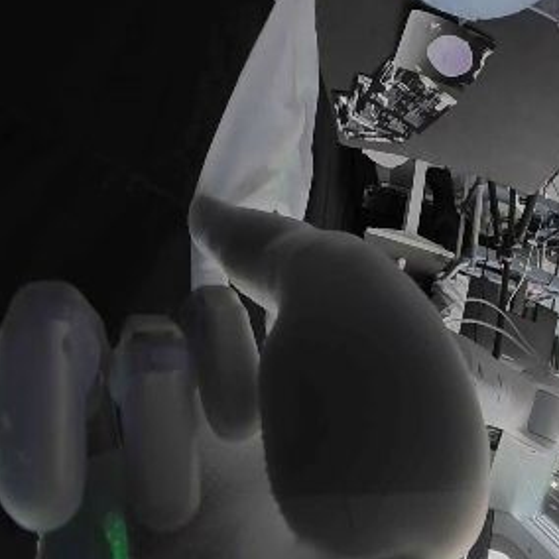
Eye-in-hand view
Query: please estimate depth for the point at 148,111
I need it in centimetres.
Result: 46.0cm.
Query: Which is nearest the camera out of the point at 176,150 and the point at 63,152?
Result: The point at 63,152.
Query: Where along the depth axis is the point at 485,154, counting from the camera? I need it in centimetres.
Result: 52.3cm.
Query: What's the depth to the point at 471,142? I need it in centimetres.
Result: 51.4cm.
Query: how far away is the point at 178,146 from the camera in this shot
I need it in centimetres.
Result: 55.4cm.
Query: What's the camera depth reading for the point at 445,258? I need it in centimetres.
Result: 141.5cm.
Query: distance from the point at 148,111 to the point at 485,154? I need it in centimetres.
Result: 77.6cm.
Query: How far is the point at 471,142 to the point at 176,150? I need it in centimetres.
Result: 69.6cm.
